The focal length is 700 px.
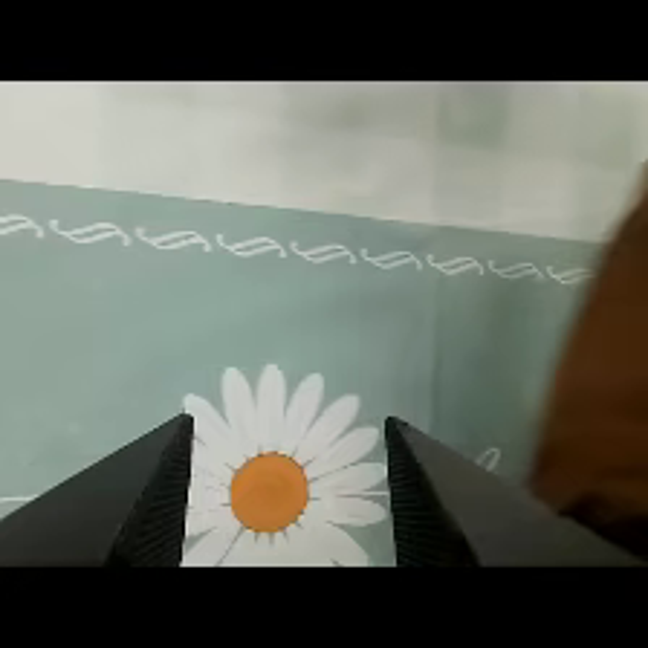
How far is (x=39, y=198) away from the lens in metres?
0.283

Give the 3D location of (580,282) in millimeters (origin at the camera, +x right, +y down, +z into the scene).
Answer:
(146, -28, 365)

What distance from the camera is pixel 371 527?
1.101 ft

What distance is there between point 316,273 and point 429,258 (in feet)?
0.191

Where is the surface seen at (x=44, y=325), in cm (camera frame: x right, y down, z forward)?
(-10.6, -0.4, 28.7)

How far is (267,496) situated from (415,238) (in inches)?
5.53

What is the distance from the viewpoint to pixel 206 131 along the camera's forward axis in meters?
0.302

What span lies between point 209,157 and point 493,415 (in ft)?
0.616

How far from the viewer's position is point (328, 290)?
12.73 inches

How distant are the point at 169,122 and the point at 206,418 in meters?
0.129

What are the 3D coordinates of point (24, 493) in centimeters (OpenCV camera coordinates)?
(-11.5, 6.5, 28.8)

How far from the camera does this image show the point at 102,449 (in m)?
0.296

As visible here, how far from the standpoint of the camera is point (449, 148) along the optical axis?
338mm

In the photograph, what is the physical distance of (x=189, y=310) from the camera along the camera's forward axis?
304 mm

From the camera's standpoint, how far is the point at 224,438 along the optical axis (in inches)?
12.27

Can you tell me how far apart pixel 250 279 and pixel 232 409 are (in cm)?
5.9

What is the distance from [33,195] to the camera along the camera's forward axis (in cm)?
28.3
